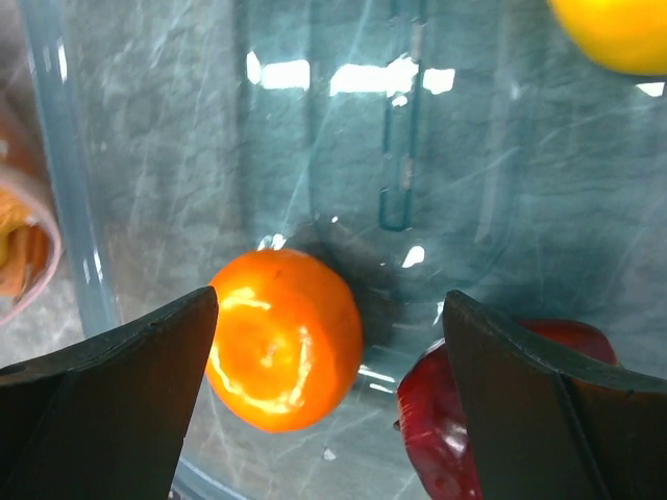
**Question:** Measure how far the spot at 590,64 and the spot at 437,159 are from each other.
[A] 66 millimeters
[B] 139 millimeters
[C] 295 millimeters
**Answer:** A

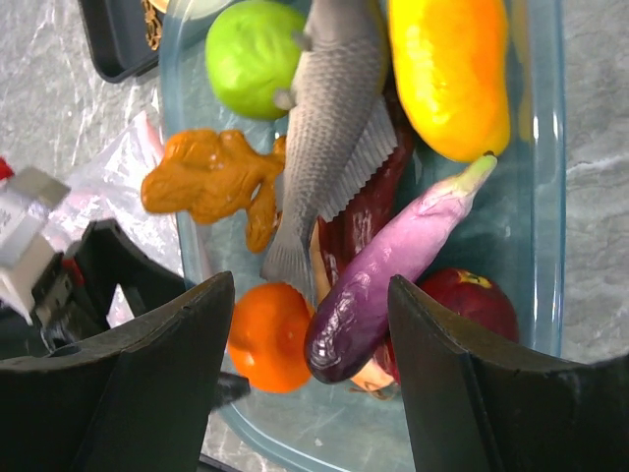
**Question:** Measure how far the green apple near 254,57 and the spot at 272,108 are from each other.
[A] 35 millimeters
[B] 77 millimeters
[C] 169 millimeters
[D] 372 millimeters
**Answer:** A

